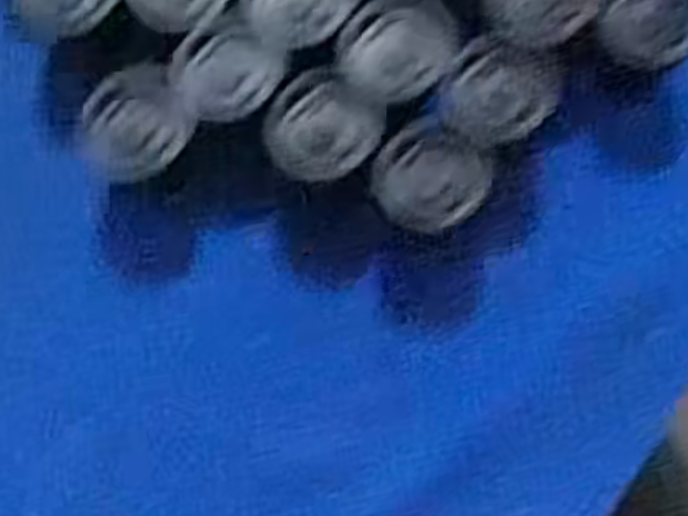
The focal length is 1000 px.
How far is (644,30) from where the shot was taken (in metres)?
0.339

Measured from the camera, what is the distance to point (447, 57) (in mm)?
335

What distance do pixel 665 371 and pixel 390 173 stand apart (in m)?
0.116

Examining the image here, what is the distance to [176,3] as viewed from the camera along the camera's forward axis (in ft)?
1.124

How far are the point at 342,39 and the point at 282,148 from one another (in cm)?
4.2

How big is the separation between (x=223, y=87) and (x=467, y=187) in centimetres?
8.7

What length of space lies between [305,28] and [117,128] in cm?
7.1

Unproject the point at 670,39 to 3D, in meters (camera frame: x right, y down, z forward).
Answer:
(0.108, -0.072, 0.340)

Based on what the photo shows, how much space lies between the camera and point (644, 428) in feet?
1.109

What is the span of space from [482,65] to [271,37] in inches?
2.78

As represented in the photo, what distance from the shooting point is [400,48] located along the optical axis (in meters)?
0.336

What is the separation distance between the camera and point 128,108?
13.15 inches

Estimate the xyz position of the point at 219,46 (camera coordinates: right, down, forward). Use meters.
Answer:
(-0.042, -0.070, 0.340)

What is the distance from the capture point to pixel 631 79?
1.107 feet

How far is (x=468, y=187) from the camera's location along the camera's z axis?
32.6 cm

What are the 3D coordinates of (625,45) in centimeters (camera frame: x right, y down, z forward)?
(9.2, -6.9, 33.7)

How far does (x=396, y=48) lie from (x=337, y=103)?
27 mm

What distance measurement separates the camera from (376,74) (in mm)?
333
